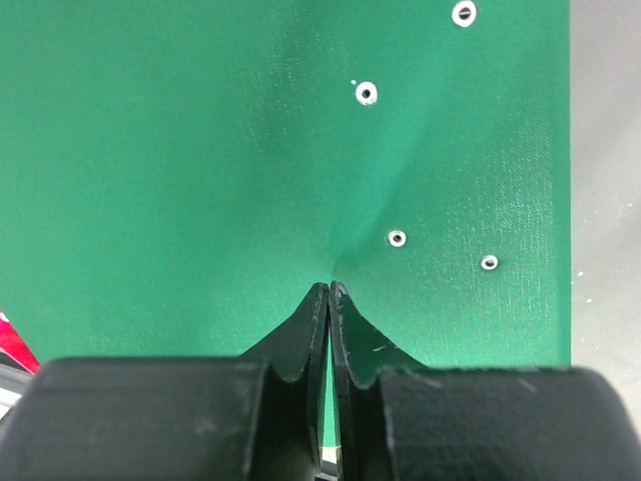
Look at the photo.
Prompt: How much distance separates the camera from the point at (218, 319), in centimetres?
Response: 18.9

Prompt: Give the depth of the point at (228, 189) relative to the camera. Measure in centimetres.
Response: 15.3

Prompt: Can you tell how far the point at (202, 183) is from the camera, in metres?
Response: 0.154

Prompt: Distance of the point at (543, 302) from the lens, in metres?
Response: 0.148

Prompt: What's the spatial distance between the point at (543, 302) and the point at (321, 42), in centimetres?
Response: 12.2

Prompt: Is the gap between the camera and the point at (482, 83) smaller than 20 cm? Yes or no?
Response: yes

